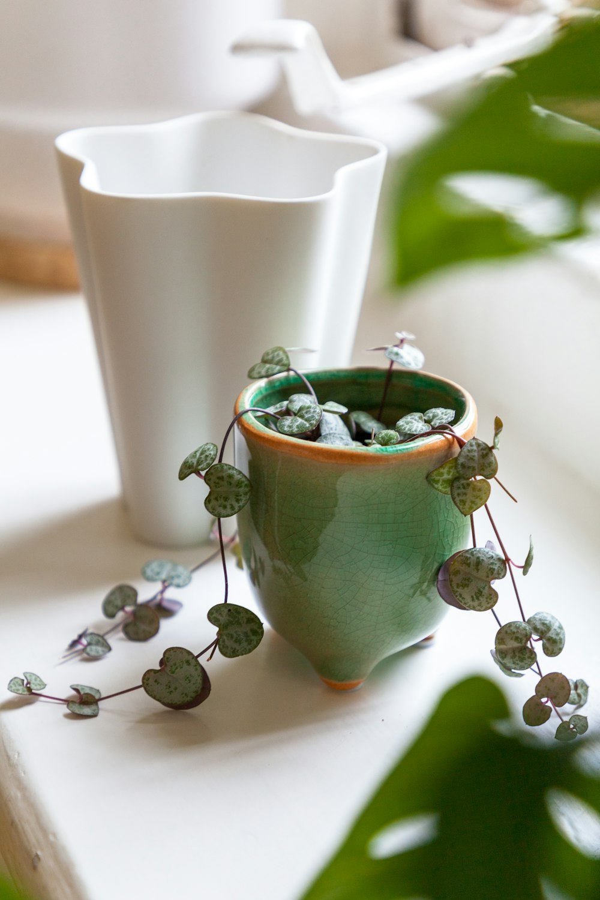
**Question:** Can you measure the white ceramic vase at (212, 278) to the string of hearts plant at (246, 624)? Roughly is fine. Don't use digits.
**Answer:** fourteen centimetres

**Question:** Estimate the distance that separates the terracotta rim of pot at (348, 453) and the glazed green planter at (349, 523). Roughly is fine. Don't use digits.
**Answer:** two centimetres

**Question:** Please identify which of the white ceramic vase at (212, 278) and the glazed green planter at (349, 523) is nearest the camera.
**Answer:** the glazed green planter

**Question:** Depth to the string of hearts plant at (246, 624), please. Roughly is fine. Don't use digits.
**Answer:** forty-six centimetres

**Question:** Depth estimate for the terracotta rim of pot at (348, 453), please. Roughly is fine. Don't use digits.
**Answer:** forty-three centimetres

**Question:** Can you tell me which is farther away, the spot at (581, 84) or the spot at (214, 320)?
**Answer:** the spot at (214, 320)

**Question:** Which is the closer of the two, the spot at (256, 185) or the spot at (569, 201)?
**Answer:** the spot at (569, 201)

